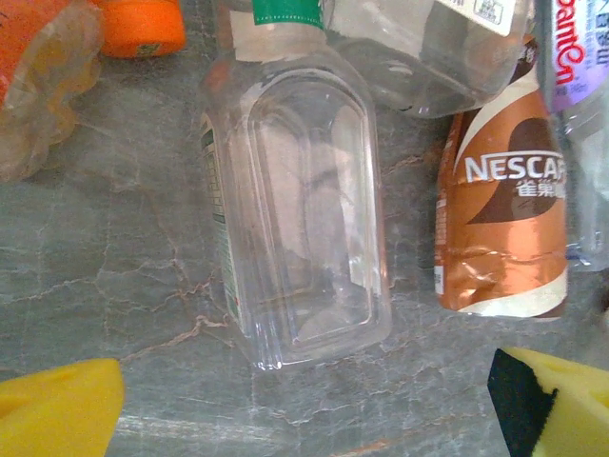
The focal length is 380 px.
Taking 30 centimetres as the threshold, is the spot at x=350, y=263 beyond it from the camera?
Nope

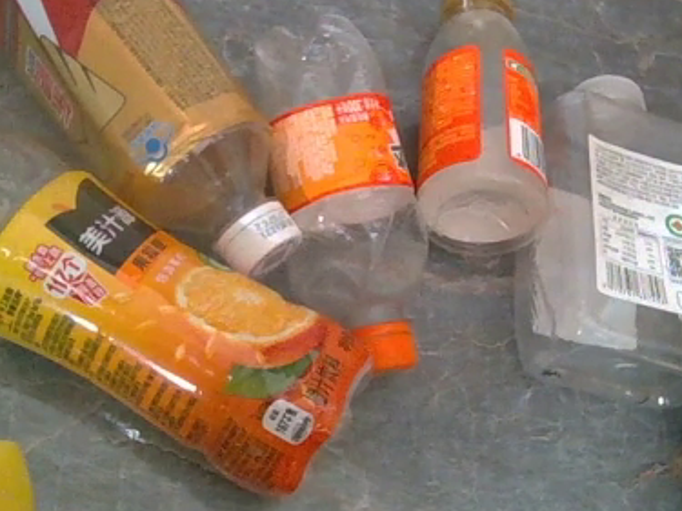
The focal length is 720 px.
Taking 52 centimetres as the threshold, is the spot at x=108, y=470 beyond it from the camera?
Nope

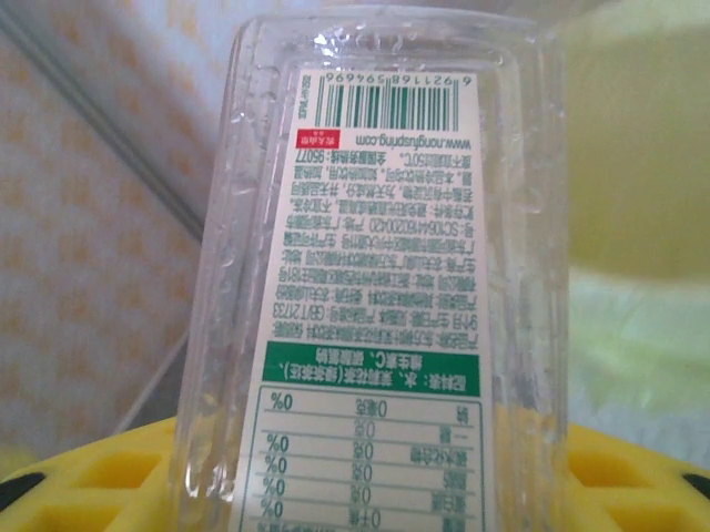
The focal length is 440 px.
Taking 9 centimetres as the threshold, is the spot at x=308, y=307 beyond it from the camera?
Nope

